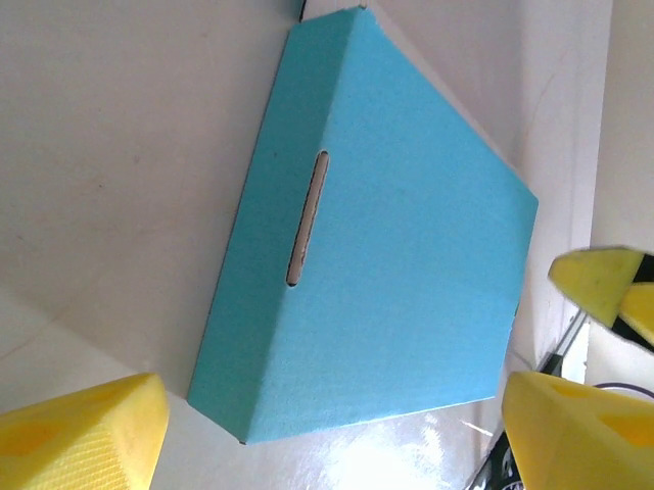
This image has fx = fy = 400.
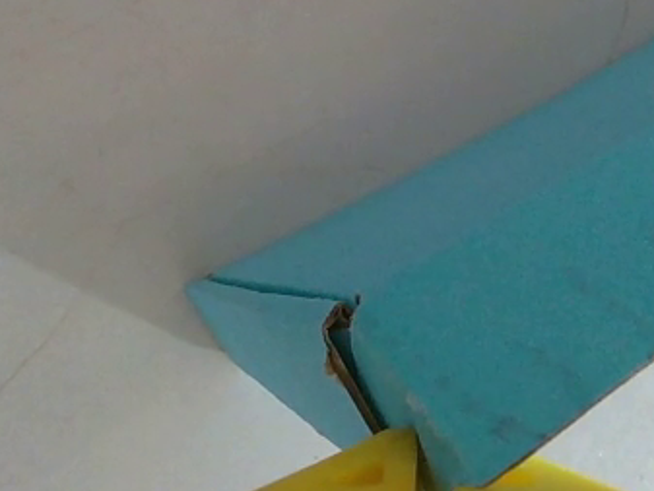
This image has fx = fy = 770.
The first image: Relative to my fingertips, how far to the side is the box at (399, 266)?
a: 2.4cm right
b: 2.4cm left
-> a
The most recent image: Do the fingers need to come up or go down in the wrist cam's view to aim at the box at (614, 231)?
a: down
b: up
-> b
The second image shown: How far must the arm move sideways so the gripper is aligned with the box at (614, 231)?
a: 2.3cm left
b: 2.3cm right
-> b
